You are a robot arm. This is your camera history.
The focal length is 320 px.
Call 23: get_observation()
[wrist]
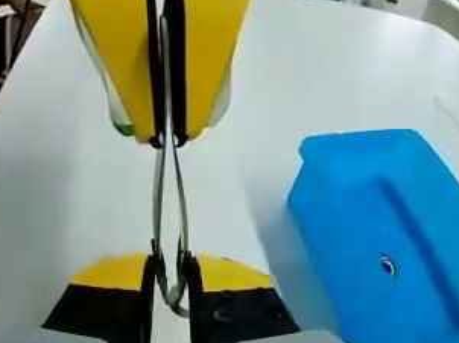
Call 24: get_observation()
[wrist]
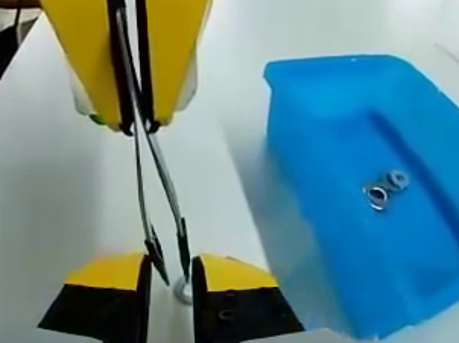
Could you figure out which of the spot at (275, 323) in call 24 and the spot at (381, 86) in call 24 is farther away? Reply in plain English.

That's the spot at (381, 86) in call 24.

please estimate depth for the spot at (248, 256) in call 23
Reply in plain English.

Approximately 7.7 inches.

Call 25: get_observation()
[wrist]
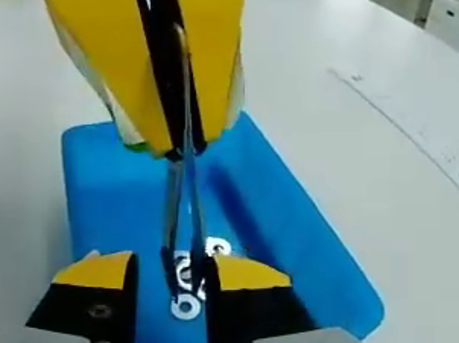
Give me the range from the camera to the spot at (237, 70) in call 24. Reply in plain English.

Approximately 11.4 inches.

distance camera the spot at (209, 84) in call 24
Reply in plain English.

About 10.6 inches.

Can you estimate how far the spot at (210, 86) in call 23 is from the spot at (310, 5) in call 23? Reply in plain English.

About 27.6 inches, straight-line.

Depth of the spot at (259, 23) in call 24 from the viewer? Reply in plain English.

Looks like 14.8 inches.

